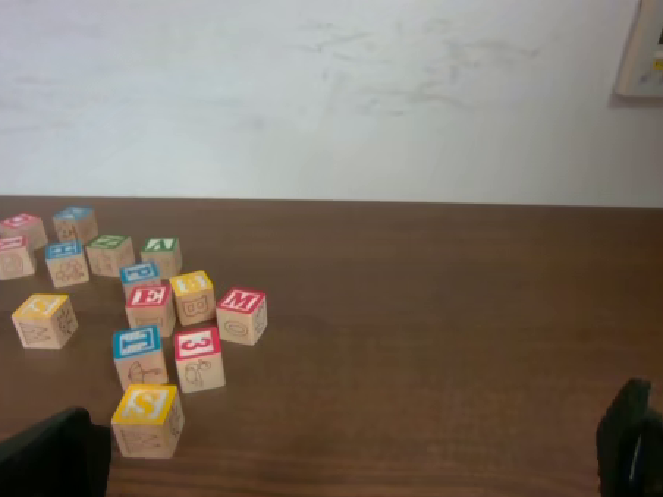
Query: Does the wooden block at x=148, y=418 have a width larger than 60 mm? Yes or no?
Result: No
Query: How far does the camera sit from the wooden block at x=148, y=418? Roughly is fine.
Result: 27 cm
